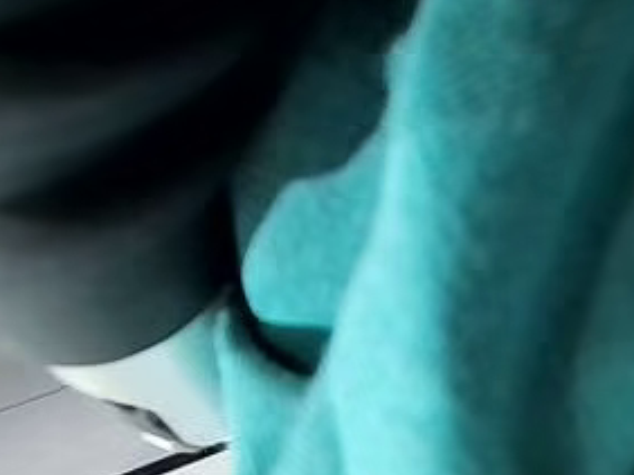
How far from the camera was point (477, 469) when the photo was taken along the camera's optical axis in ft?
0.180

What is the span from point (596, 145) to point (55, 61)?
4.7 cm

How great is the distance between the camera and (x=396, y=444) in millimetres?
58

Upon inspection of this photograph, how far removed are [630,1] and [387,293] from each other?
29 mm

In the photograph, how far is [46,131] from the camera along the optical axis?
6.9cm

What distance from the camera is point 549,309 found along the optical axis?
0.055m

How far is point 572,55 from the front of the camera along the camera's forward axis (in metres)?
0.051

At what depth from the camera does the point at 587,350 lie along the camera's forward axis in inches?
2.23

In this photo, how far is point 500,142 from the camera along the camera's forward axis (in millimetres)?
52

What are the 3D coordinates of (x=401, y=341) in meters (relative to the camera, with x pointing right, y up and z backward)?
(0.007, -0.009, -0.057)

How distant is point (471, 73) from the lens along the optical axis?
0.174 feet

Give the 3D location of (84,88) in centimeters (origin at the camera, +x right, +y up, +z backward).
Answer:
(-2.1, 1.3, -6.7)

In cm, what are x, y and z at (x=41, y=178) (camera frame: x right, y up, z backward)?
(-2.7, 0.5, -7.4)

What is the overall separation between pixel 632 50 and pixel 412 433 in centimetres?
3.6

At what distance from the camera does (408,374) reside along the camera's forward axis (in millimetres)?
57
